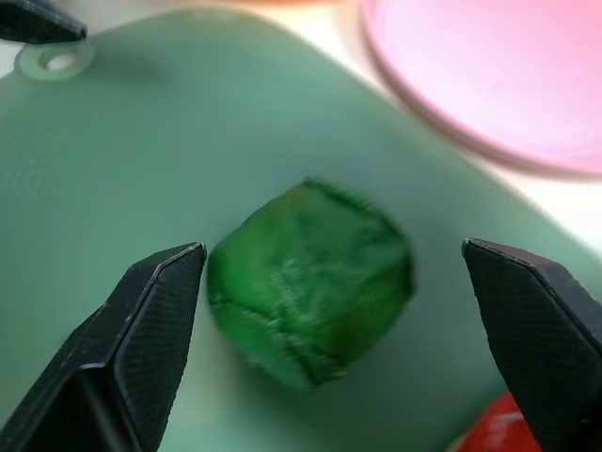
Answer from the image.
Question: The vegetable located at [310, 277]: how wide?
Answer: Approx. 5.4 cm.

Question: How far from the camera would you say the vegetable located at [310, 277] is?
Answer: Approx. 9.1 cm.

